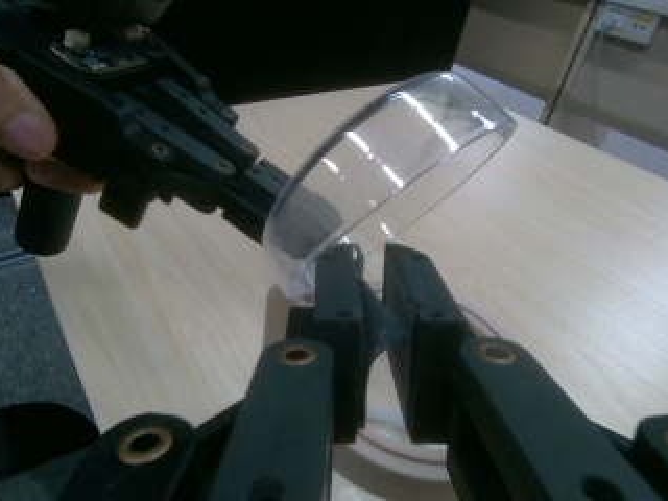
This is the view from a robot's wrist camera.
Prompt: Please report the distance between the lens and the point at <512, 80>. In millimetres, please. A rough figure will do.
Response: 1722 millimeters

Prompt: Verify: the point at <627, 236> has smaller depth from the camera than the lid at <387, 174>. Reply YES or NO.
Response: NO

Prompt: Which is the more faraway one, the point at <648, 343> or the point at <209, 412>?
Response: The point at <648, 343>

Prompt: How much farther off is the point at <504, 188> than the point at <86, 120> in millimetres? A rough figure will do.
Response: 303 millimeters

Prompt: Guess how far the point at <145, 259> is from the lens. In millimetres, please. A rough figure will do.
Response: 305 millimeters

